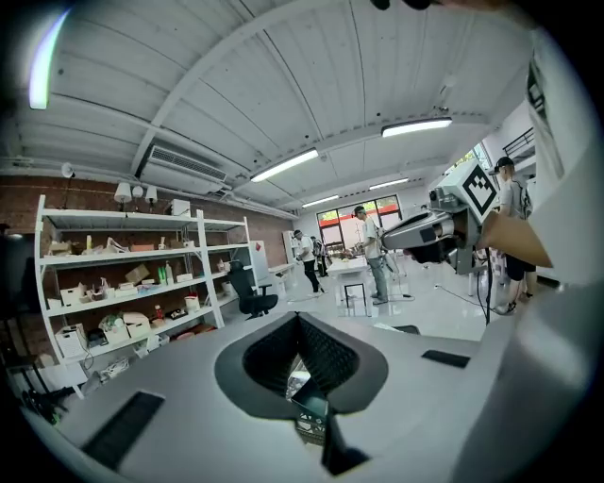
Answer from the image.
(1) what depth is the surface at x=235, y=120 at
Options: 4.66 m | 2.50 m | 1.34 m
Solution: 1.34 m
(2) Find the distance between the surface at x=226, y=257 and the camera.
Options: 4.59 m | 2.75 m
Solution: 2.75 m
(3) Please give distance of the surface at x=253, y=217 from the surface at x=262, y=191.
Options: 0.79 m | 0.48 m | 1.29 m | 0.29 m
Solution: 0.79 m
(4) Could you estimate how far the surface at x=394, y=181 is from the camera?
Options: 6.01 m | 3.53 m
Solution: 3.53 m
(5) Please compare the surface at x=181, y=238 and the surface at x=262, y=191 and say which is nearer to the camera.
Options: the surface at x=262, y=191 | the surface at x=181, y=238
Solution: the surface at x=181, y=238
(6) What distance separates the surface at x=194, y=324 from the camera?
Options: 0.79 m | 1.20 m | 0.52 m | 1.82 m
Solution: 1.82 m
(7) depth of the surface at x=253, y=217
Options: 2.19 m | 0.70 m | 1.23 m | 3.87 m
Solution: 3.87 m
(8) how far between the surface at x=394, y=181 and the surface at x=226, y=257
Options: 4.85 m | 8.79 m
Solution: 4.85 m
